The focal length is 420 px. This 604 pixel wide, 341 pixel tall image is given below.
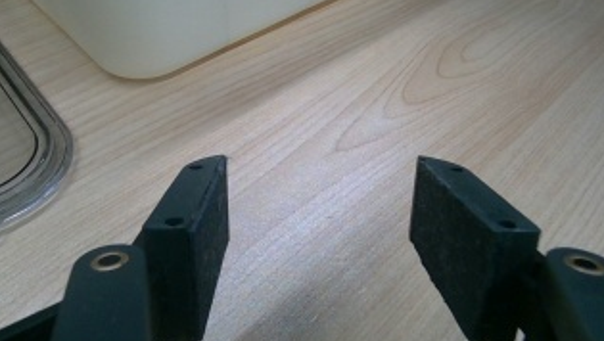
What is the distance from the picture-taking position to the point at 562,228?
0.152 m

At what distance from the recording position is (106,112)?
17.4cm

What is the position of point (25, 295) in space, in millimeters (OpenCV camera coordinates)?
(-83, 38, 120)

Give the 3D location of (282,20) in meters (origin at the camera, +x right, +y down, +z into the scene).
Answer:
(-0.011, -0.082, 0.223)

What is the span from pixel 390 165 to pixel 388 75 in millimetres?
59

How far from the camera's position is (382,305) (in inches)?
5.05

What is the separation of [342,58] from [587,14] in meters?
0.164

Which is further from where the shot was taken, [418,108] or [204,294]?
[418,108]

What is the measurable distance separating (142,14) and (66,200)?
0.077m

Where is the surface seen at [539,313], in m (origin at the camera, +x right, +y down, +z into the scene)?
(0.037, 0.023, 0.067)

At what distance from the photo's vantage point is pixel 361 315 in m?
0.126

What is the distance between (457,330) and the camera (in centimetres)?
12.5

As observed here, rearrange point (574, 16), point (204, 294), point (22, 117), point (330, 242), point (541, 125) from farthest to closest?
point (574, 16), point (541, 125), point (22, 117), point (330, 242), point (204, 294)

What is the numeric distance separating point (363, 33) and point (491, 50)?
68mm

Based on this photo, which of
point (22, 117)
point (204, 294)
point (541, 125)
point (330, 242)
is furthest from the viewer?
point (541, 125)

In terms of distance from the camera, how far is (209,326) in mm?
120

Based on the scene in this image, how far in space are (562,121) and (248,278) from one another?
0.157 meters

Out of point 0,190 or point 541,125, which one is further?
point 541,125

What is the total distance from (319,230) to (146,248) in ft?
0.266

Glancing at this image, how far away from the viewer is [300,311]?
0.410 feet

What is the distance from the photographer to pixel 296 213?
14.8cm

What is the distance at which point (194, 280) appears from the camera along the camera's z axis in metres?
0.072

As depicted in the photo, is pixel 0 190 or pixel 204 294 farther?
pixel 0 190
